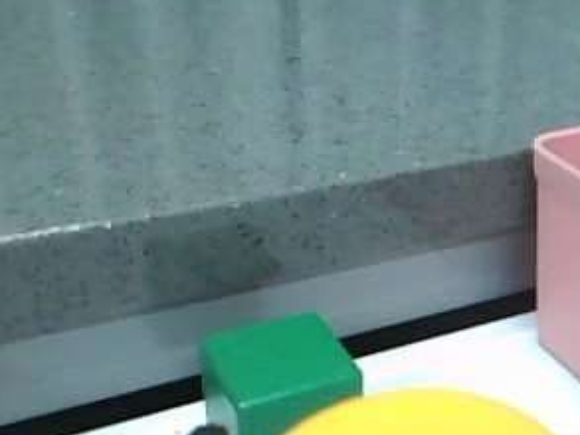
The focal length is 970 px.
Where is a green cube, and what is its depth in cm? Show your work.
Position in the image: (282, 368)
Endpoints: (208, 415), (331, 332)
Size in the image = √((331 - 208)² + (415 - 332)²) = 148 px
Actual size ≈ 5.6 cm
Depth = focal length · actual size / size in the image = 970 · 5.6 / 148 = 36.7 cm
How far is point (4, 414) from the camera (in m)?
0.380
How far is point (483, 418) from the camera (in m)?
0.114
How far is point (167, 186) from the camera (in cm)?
38.1
